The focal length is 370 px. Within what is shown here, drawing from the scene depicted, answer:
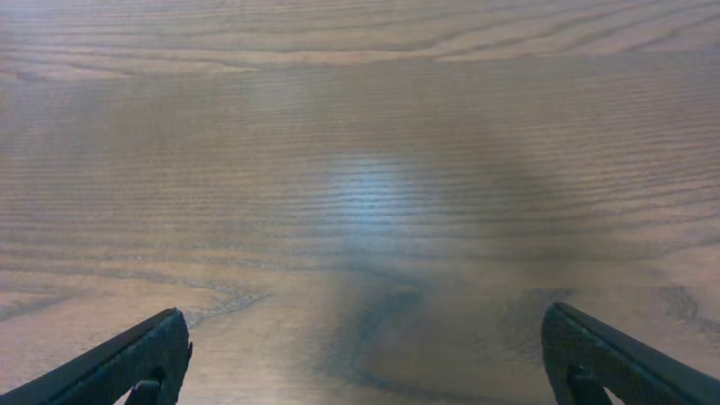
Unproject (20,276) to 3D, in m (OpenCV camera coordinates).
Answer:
(-0.193, 0.043, 0.208)

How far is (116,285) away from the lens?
0.661 feet

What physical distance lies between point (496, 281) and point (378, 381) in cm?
7.8

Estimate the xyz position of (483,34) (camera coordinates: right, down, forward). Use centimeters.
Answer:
(10.2, -13.4, 29.3)

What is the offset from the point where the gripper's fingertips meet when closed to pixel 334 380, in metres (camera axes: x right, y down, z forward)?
(-0.010, 0.049, 0.075)

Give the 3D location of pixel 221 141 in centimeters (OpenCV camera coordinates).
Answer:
(-9.4, -4.1, 25.1)

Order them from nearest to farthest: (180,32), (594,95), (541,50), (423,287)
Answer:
1. (423,287)
2. (594,95)
3. (541,50)
4. (180,32)

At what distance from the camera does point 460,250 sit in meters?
0.199

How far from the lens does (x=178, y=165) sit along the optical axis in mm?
243

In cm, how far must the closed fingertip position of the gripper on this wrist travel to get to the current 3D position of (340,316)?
9.4

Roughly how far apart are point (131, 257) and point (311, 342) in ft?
0.389

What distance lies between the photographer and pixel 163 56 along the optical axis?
30.3 centimetres

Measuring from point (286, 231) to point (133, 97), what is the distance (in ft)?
0.582

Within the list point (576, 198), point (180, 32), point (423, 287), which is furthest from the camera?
point (180, 32)

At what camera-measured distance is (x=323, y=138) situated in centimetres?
24.7

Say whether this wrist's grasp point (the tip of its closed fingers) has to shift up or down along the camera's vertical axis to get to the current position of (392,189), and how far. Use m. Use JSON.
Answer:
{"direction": "up", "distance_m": 0.042}

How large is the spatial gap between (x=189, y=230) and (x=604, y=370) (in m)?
0.209

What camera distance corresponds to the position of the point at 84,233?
220mm

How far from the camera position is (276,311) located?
189 millimetres

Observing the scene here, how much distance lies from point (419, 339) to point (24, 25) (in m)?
0.440

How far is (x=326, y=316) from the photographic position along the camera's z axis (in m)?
0.186

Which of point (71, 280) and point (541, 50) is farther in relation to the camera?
point (541, 50)

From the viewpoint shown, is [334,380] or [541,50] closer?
[334,380]

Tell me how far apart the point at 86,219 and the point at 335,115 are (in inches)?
6.81

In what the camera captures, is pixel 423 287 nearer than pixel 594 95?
Yes

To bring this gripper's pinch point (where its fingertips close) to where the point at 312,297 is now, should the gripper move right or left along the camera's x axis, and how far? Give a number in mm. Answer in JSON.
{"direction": "left", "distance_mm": 23}

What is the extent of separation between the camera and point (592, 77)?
0.261 meters
